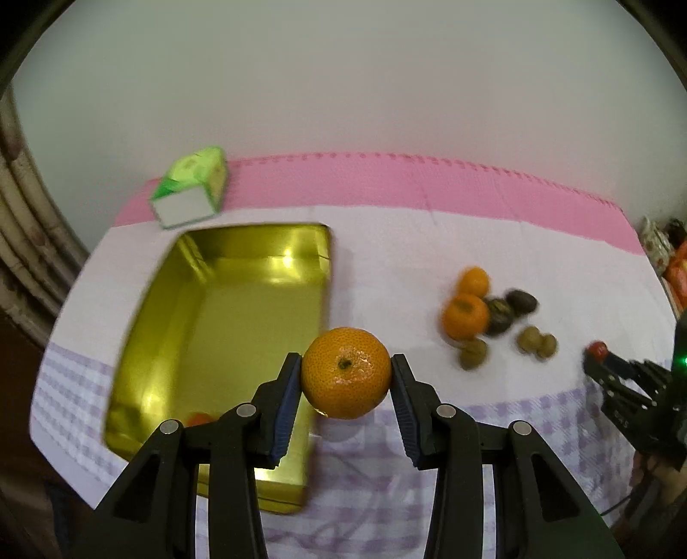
> Which vertical edge of the picture, left or right, is furthest from the dark wrinkled fruit @ (523, 303)?
Left
> From the camera's perspective, is 'to the left of the orange @ (347, 365)' a wrong description of where the dark wrinkled fruit @ (523, 303) is?
Yes
> If a grayscale depth render shows close things white and distant things black, which would be blacker, the dark wrinkled fruit @ (523, 303) or the orange @ (347, 365)?
The dark wrinkled fruit
